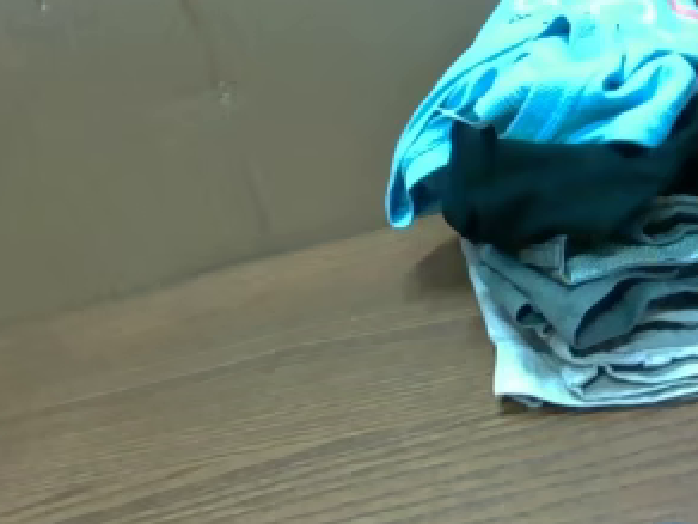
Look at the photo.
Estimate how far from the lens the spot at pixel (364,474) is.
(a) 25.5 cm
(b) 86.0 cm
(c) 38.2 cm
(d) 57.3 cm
(c) 38.2 cm
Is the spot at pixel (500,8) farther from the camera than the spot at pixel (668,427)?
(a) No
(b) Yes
(b) Yes
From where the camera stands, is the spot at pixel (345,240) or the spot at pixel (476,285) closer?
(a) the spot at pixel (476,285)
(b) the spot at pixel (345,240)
(a) the spot at pixel (476,285)
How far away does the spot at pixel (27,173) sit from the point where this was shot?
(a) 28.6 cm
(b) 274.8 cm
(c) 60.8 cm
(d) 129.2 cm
(c) 60.8 cm
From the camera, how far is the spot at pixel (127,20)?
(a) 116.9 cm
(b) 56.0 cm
(b) 56.0 cm
